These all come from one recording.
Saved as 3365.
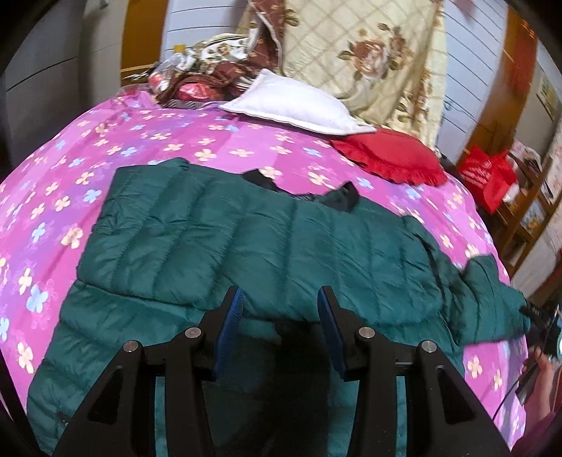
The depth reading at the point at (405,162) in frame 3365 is 18.9 inches.
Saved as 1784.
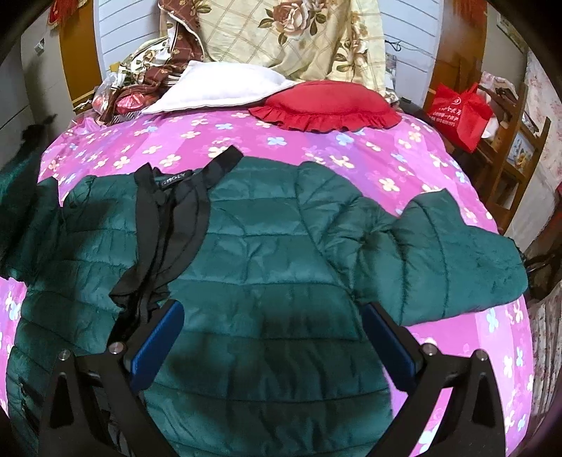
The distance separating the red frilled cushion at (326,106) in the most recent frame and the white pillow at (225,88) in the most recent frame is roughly 11.0 inches.
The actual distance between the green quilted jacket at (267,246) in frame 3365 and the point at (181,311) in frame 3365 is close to 3.7 inches.
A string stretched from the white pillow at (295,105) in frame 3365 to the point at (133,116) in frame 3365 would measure 20.0 inches.
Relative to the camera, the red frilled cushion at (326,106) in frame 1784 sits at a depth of 16.4 inches.
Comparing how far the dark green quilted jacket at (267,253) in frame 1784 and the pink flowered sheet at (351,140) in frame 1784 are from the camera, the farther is the pink flowered sheet.
